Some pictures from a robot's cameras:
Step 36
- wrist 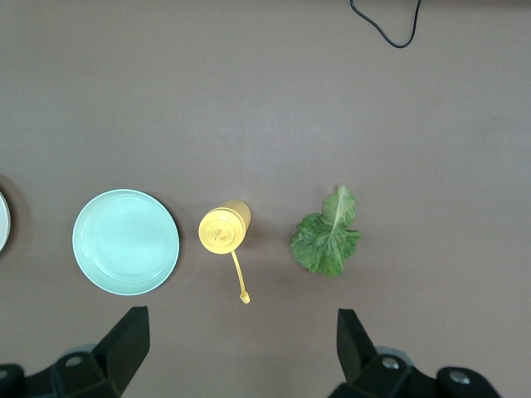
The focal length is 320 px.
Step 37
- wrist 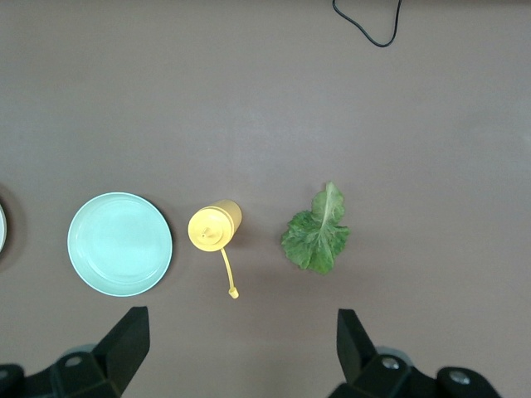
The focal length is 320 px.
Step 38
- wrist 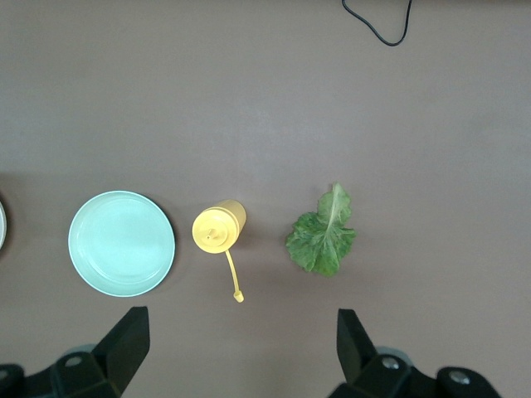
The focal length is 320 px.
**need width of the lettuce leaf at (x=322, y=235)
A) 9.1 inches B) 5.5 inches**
B

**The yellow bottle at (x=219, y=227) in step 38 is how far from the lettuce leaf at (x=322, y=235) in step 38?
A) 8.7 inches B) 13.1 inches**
A

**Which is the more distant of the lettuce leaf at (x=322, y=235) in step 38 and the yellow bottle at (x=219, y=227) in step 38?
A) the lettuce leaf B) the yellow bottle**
A

